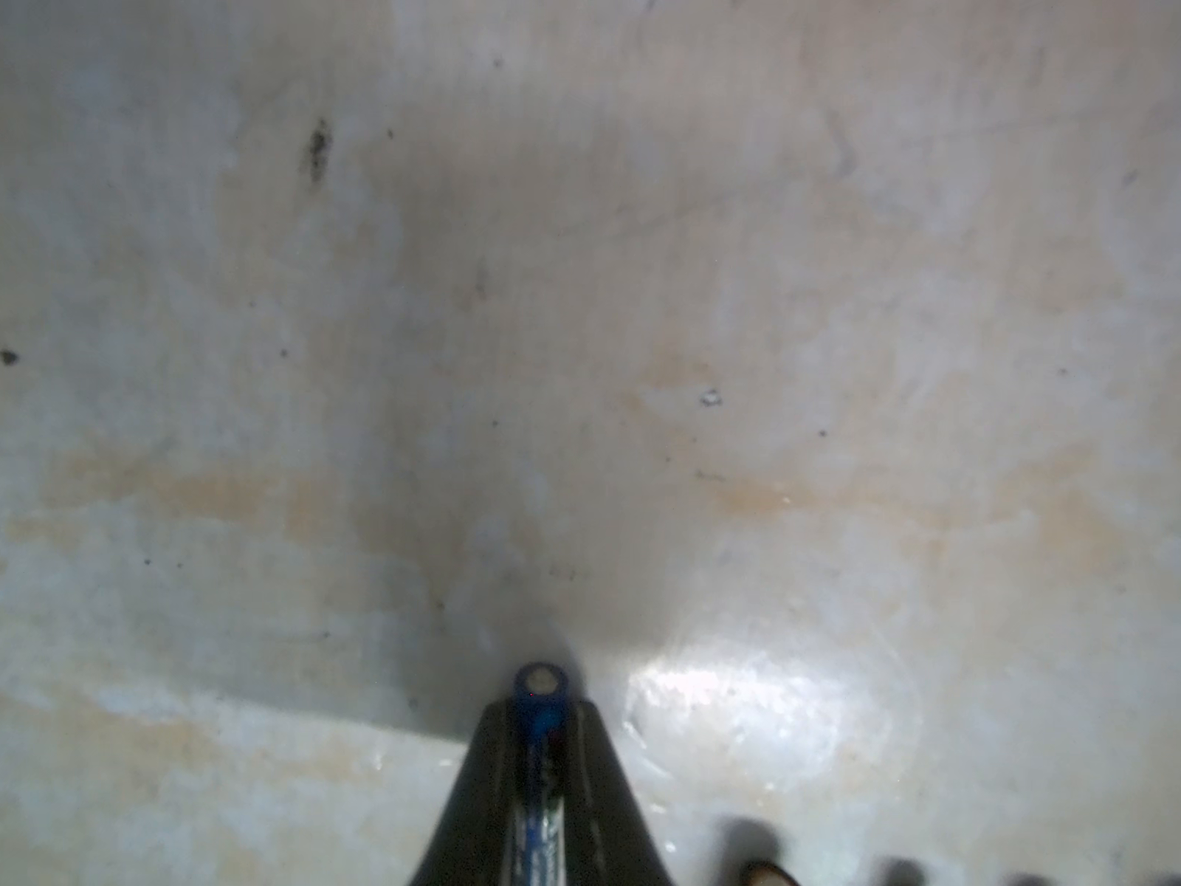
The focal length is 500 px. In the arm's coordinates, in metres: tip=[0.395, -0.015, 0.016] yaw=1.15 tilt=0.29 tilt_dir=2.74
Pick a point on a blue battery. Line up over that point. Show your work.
Blue battery: at (539, 683)
Where the gripper would land: (553, 724)
Offset right in the picture ≈ -0.002 m
Offset up in the picture ≈ 0.009 m
Picture right, in the arm's axes = (cos(yaw), sin(yaw)) = (cos(1.15), sin(1.15)) = (0.408, 0.913)
Picture up, in the arm's axes = (-sin(yaw), cos(yaw)) = (-0.913, 0.408)
Move = offset right * picture right + offset up * picture up = -0.002 * (0.408, 0.913) + 0.009 * (-0.913, 0.408) = (-0.009, 0.002) m
Target = tip + move = (0.395, -0.015) + (-0.009, 0.002) = (0.386, -0.013) m
Distance to move = sqrt((-0.009)^2 + 0.002^2) = 0.009 m
Lined up before the move (within 0.02 m)? 0.009 < 0.02, so yes
